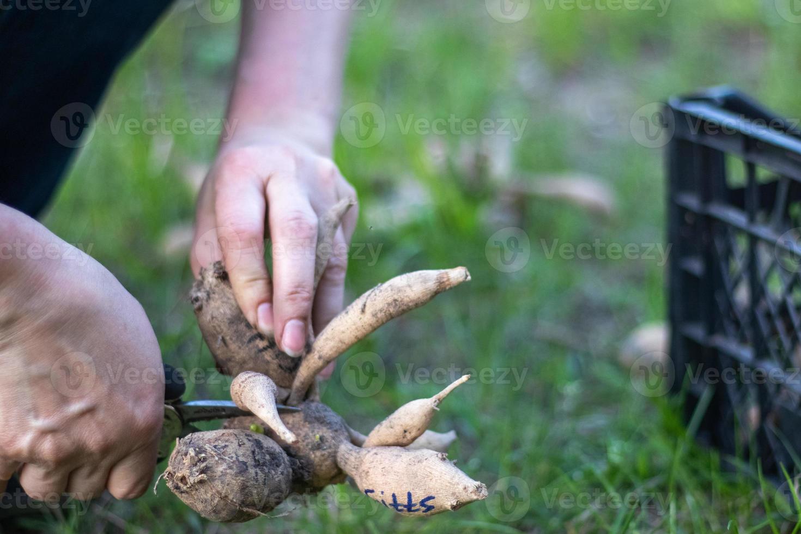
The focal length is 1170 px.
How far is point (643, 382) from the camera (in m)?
0.701
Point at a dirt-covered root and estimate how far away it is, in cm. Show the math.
Location: (371, 317)
Edges: (291, 386), (463, 267)
Size in the image = √((463 − 291)² + (386 − 267)²) = 209 px
Physical size ≈ 9.0 cm
Distance from the camera = focal length × physical size / size in the image = 1170 × 9.0 / 209 = 50.4 cm
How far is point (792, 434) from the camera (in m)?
0.575
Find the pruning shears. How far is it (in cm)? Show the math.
Location: (192, 411)
Edges: (165, 413), (299, 408)
Size in the image = √((299 − 165)² + (413 − 408)²) = 134 px
Physical size ≈ 6.0 cm
Distance from the camera = focal length × physical size / size in the image = 1170 × 6.0 / 134 = 52.4 cm
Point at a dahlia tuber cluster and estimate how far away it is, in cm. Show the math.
Location: (311, 431)
Edges: (180, 440), (453, 433)
Size in the image = √((453 − 180)² + (440 − 433)²) = 273 px
Physical size ≈ 11.6 cm
Distance from the camera = focal length × physical size / size in the image = 1170 × 11.6 / 273 = 49.7 cm
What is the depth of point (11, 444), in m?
0.479
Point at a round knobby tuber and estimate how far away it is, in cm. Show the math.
Location: (409, 479)
Edges: (337, 460), (485, 498)
Size in the image = √((485 − 337)² + (498 − 460)²) = 153 px
Physical size ≈ 6.2 cm
Distance from the camera = focal length × physical size / size in the image = 1170 × 6.2 / 153 = 47.4 cm
